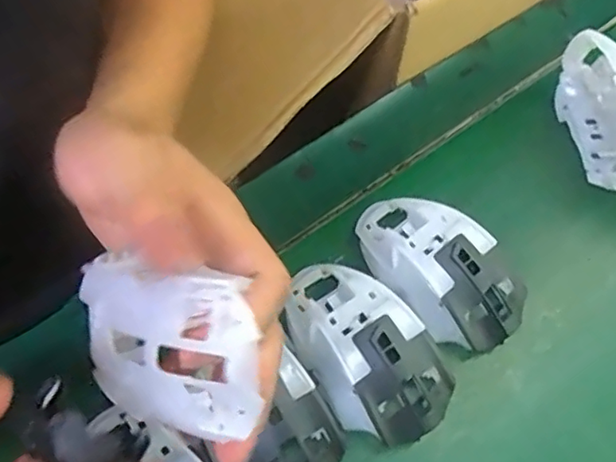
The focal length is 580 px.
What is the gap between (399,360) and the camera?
0.312m

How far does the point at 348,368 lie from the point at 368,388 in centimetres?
1.5

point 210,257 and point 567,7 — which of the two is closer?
point 210,257

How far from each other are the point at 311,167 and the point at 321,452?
0.637 feet

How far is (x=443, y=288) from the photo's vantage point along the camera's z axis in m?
0.337

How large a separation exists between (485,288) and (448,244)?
33mm

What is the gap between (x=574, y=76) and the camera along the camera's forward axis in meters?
0.438

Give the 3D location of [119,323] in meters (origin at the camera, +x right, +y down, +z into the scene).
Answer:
(-0.064, 0.031, 0.198)

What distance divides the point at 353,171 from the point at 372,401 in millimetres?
165

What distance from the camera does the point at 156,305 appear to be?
0.192 metres

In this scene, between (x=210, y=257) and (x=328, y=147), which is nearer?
(x=210, y=257)

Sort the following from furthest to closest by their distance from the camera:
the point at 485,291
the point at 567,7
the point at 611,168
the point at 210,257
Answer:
the point at 567,7, the point at 611,168, the point at 485,291, the point at 210,257

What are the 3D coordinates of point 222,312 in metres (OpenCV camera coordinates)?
(-0.027, 0.026, 0.182)

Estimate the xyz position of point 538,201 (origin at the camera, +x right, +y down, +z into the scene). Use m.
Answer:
(0.174, -0.022, 0.437)

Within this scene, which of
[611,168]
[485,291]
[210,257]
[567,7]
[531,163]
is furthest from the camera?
[567,7]

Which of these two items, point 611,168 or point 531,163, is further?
point 531,163

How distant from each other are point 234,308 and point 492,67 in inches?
14.69

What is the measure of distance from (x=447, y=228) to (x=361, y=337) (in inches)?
3.62

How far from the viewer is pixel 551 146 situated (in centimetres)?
43.9

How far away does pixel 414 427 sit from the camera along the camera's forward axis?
312 millimetres

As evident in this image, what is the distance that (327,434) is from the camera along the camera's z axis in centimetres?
30.2

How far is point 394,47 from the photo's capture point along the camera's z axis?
423 millimetres

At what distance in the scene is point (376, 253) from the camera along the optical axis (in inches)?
14.22
